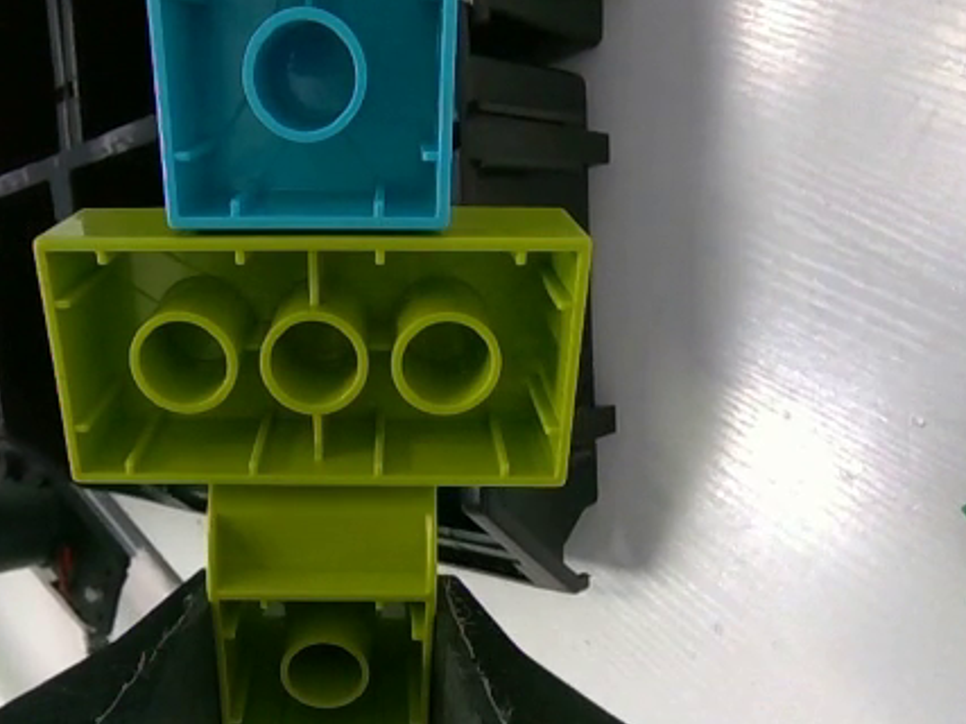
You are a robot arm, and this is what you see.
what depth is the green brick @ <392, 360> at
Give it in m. 0.115 meters
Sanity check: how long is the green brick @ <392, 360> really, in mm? 69 millimeters
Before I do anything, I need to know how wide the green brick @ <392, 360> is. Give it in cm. 3.4 centimeters
